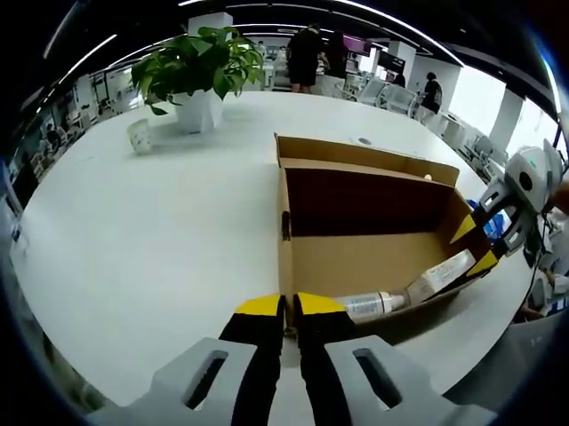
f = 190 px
depth to the white table at pixel (x=160, y=240):
21.7cm.
range to pixel (x=171, y=126):
48.7cm.
farther from camera (the small cup at pixel (x=140, y=135) vs the white printed tube at pixel (x=442, y=272)):
The small cup.
depth reading for the open brown shoe box at pixel (x=373, y=200):
23.3cm.
